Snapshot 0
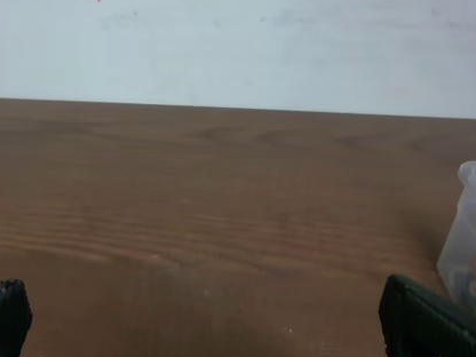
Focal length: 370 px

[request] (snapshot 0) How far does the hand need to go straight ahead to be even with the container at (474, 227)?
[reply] 15 centimetres
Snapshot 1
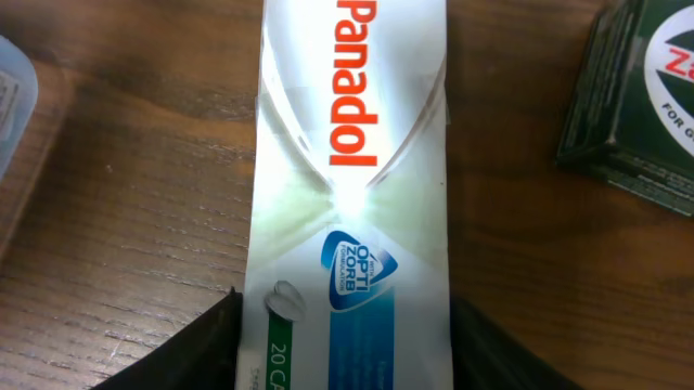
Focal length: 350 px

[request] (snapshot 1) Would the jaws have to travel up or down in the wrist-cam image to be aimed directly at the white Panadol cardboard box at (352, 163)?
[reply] Up
